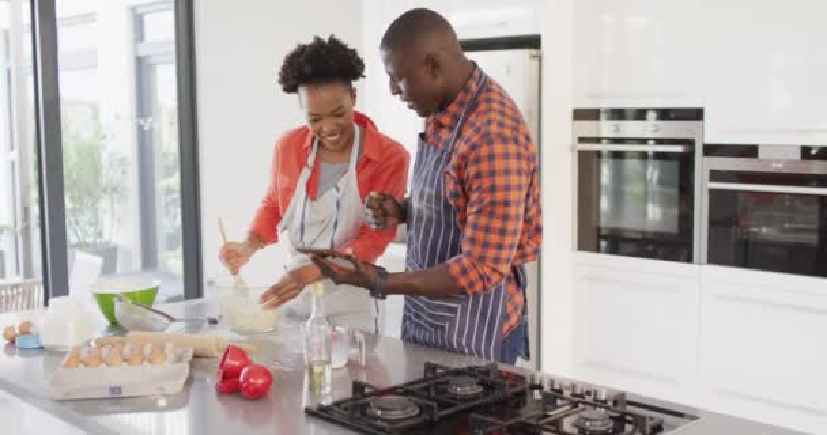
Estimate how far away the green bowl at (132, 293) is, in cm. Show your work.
Edge pixels: (92, 290), (159, 290)
Physical size ≈ 16.5 cm
Size in pixels = 159 - 92 = 67 px
Focal length ≈ 930 px
Depth = focal length * physical size / size in pixels = 930 * 16.5 / 67 = 229.0 cm
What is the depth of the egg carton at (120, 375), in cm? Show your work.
Edge pixels: (48, 389), (190, 368)
Physical size ≈ 25.8 cm
Size in pixels = sqrt((190 - 48)^2 + (389 - 368)^2) = 144 px
Depth = focal length * physical size / size in pixels = 930 * 25.8 / 144 = 166.6 cm
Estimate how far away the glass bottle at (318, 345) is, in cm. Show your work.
Edge pixels: (317, 282), (317, 395)
Physical size ≈ 21.3 cm
Size in pixels = 395 - 282 = 113 px
Depth = focal length * physical size / size in pixels = 930 * 21.3 / 113 = 175.3 cm
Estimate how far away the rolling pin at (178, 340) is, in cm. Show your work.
Edge pixels: (99, 338), (252, 351)
Physical size ≈ 31.9 cm
Size in pixels = sqrt((252 - 99)^2 + (351 - 338)^2) = 154 px
Depth = focal length * physical size / size in pixels = 930 * 31.9 / 154 = 192.6 cm
